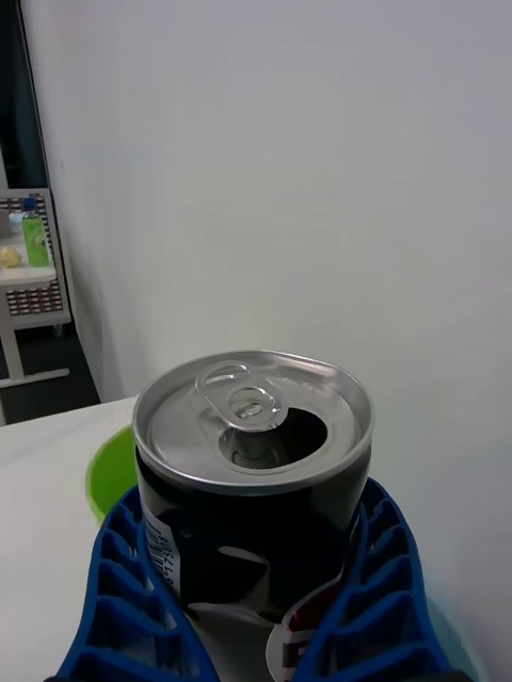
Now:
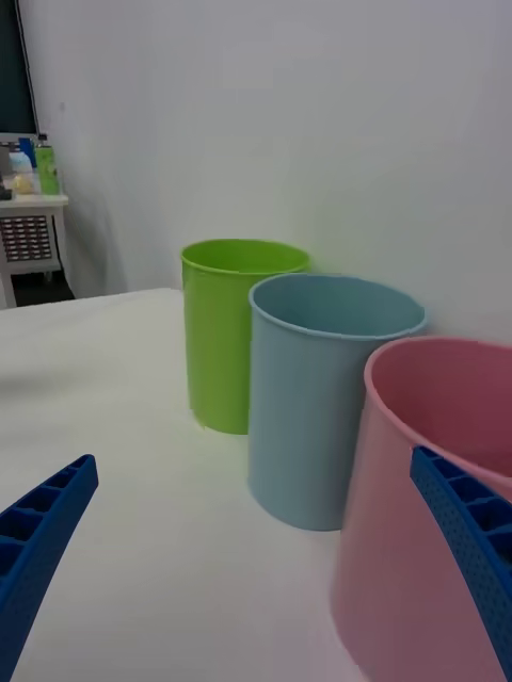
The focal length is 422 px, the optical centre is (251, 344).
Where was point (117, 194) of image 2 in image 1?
[105, 266]
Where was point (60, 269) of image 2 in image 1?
[70, 321]
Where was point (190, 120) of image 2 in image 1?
[158, 210]
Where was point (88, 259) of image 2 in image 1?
[89, 320]
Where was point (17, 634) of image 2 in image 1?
on the gripper
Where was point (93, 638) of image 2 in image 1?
out of view
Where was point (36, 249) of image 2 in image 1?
[47, 302]
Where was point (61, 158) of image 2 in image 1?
[64, 214]
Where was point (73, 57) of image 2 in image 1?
[65, 120]
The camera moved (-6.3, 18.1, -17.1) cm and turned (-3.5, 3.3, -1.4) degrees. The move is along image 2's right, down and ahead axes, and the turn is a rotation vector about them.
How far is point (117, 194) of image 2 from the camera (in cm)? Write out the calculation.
Match in image 1: (105, 266)
Lens distortion: small
Without the rotation = (105, 266) rotated by (3.5, -3.3, 1.4) degrees = (77, 233)
Shift in x = 77 - 117 = -40 px
Pixels from centre = 77 - 251 = -174 px
Depth = (focal length * move right - pixels from centre * move ahead) / shift = (422 * (-6.3) - (-174) * (-17.1)) / (-40) = (-2658.6 - 2975.4) / (-40) = -5634 / (-40) = 140.8 cm
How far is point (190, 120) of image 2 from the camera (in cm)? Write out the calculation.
Match in image 1: (158, 210)
Lens distortion: small
Without the rotation = (158, 210) rotated by (3.5, -3.3, 1.4) degrees = (134, 176)
Shift in x = 134 - 190 = -56 px
Pixels from centre = 134 - 251 = -117 px
Depth = (focal length * move right - pixels from centre * move ahead) / shift = (422 * (-6.3) - (-117) * (-17.1)) / (-56) = (-2658.6 - 2000.7) / (-56) = -4659.3 / (-56) = 83.2 cm
